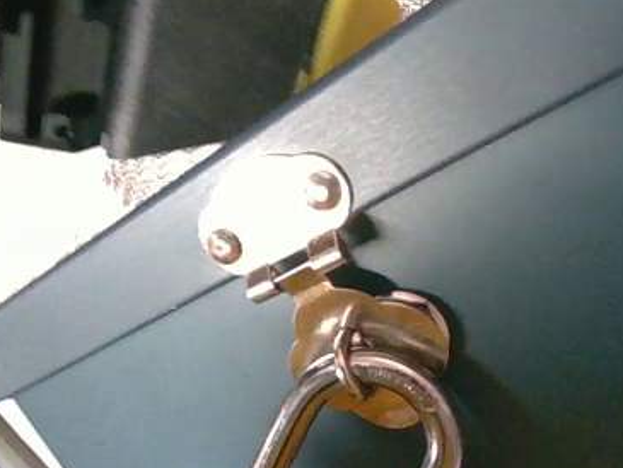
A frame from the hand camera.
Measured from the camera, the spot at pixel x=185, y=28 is 0.120m away.
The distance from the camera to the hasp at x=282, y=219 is 0.095m.
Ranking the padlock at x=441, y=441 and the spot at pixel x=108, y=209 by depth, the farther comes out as the spot at pixel x=108, y=209.
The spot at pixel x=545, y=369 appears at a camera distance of 0.088m.
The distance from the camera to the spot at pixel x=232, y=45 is 0.124m.
